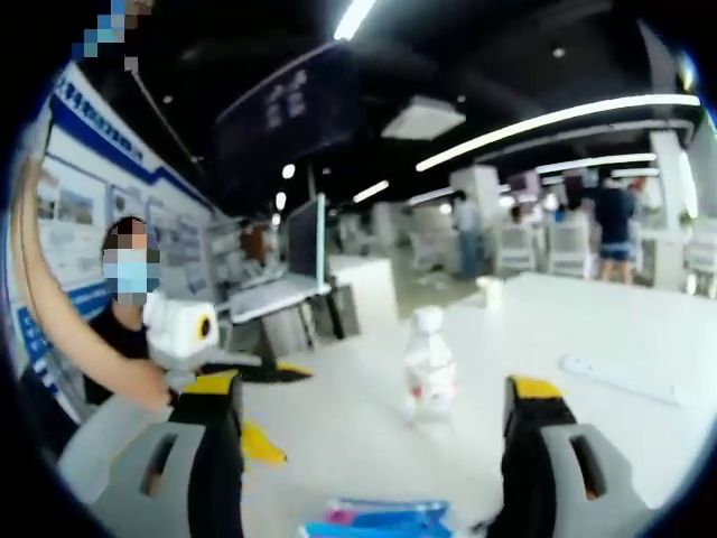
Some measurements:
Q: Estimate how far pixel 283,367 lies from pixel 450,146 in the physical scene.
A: 4642 millimetres
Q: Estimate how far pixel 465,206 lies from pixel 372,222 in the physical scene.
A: 1996 millimetres
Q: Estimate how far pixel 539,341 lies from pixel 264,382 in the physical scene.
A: 520 millimetres
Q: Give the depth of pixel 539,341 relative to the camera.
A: 407 millimetres
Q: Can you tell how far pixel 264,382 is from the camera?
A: 246 millimetres
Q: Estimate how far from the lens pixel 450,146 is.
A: 3826 millimetres
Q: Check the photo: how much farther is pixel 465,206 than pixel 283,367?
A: 3266 millimetres
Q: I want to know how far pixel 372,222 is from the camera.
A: 4859 millimetres
